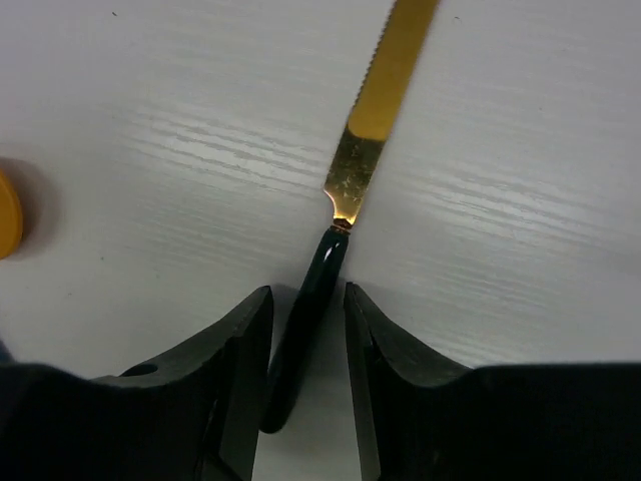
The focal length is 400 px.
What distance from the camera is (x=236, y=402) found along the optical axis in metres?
0.09

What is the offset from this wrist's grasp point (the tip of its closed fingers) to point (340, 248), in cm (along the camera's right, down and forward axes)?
(1.1, -1.8, -0.8)

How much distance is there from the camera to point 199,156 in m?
0.15

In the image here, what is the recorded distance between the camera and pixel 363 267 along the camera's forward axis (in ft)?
0.48

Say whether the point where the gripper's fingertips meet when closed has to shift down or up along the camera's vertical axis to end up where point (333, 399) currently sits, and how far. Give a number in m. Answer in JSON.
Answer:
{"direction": "down", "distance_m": 0.042}

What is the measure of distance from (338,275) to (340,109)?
0.06 metres

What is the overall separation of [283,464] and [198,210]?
107mm

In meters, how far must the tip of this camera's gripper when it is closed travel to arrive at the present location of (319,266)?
0.01

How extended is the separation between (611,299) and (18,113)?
0.762ft

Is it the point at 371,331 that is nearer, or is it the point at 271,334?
the point at 371,331

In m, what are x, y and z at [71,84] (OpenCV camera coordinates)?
(-0.094, -0.059, 0.146)

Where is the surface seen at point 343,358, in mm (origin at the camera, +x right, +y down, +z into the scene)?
(8, 44, 153)

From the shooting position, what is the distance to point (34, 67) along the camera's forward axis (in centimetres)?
14.6

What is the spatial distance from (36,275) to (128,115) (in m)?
0.07

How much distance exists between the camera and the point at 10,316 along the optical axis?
0.524 ft

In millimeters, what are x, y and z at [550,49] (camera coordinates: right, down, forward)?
(78, -66, 134)

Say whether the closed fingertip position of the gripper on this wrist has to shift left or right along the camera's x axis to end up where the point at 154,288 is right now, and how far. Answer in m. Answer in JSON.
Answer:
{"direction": "left", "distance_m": 0.060}

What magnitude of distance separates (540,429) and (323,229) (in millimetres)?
119

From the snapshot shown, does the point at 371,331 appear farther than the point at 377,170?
No

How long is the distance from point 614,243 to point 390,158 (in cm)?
8.6

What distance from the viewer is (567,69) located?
13.5 centimetres

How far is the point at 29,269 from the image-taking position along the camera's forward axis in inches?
6.17

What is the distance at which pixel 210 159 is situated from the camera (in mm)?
146

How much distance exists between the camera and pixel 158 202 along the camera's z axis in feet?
0.49
